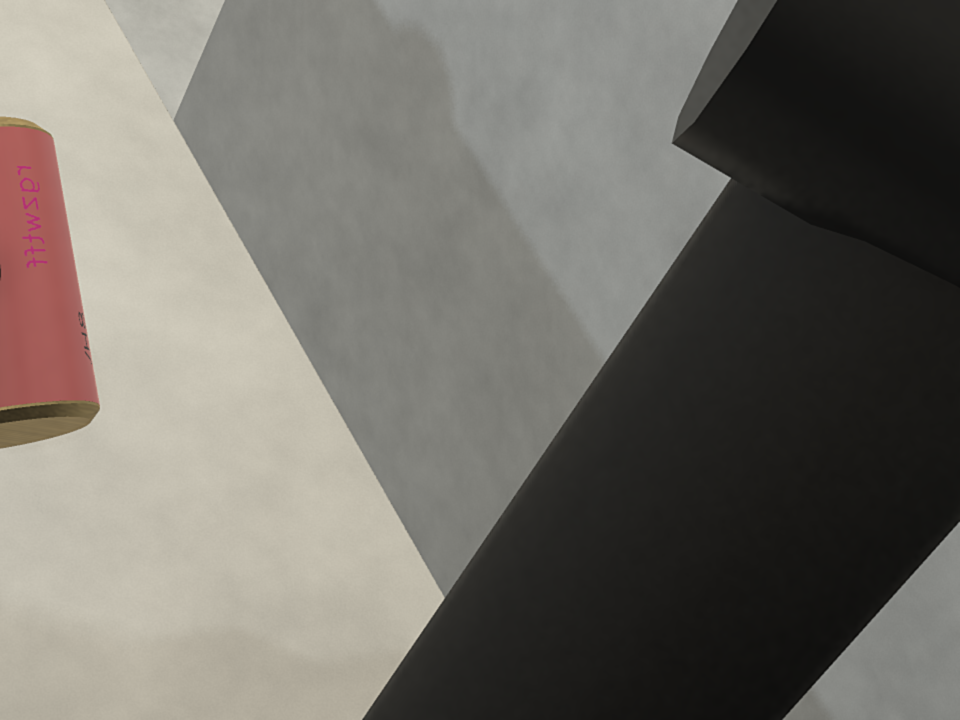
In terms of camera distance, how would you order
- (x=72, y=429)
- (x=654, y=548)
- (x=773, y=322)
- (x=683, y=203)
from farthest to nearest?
(x=683, y=203) → (x=72, y=429) → (x=654, y=548) → (x=773, y=322)

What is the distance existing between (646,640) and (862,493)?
66 millimetres

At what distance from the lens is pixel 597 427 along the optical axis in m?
0.50

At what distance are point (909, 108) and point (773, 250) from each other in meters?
0.06

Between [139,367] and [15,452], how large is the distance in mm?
82

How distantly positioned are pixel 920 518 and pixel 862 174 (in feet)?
0.31

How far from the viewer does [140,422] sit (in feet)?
3.48

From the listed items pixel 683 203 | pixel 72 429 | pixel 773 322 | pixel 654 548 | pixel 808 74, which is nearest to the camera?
pixel 808 74

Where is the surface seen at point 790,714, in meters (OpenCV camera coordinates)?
(0.189, 0.216, 1.430)

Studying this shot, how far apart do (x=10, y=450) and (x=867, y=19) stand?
696 millimetres

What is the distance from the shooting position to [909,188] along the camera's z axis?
0.41 metres

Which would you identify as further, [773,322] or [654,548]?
[654,548]

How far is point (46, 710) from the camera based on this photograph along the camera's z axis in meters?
0.95

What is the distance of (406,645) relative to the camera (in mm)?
1043

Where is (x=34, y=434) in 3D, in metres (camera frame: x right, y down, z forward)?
(-0.163, 0.027, 0.856)

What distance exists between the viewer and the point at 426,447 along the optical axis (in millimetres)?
1695

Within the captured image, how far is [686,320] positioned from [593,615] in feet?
0.24

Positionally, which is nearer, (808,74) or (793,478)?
(808,74)

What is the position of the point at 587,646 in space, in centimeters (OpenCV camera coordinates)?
(2.4, 6.3, 51.4)

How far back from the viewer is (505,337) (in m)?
1.59

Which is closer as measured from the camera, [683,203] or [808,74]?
[808,74]

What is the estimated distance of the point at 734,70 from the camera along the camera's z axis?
403 millimetres

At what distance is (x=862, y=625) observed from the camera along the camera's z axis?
0.52m
